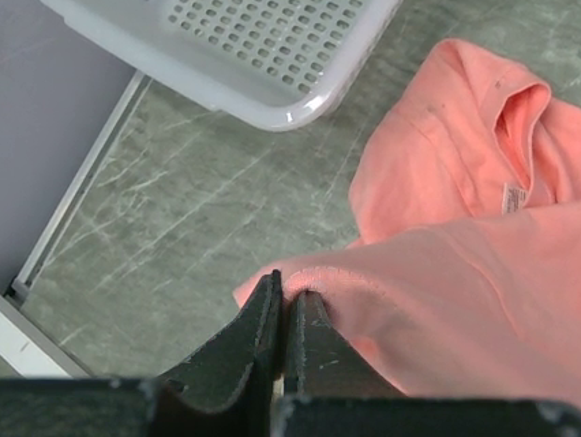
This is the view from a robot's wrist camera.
Which of point (x=209, y=318) and point (x=469, y=124) is the camera farther from?
A) point (x=469, y=124) B) point (x=209, y=318)
Answer: B) point (x=209, y=318)
depth from camera for point (x=34, y=363)
A) 77.7 inches B) 17.5 inches C) 47.2 inches D) 28.7 inches
Answer: B) 17.5 inches
Say the depth of point (x=0, y=230).
A) 19.4 inches B) 9.8 inches
Answer: A) 19.4 inches
Need to know the nearer one: point (x=578, y=8) or point (x=101, y=305).
A) point (x=101, y=305) B) point (x=578, y=8)
Answer: B) point (x=578, y=8)
Camera distance of point (x=145, y=123)?
A) 18.3 inches B) 6.7 inches C) 11.1 inches
Answer: A) 18.3 inches
Taking depth into account, what's the distance between point (x=209, y=318) and point (x=578, y=8)?
A) 13.8 inches B) 28.6 inches
Answer: A) 13.8 inches
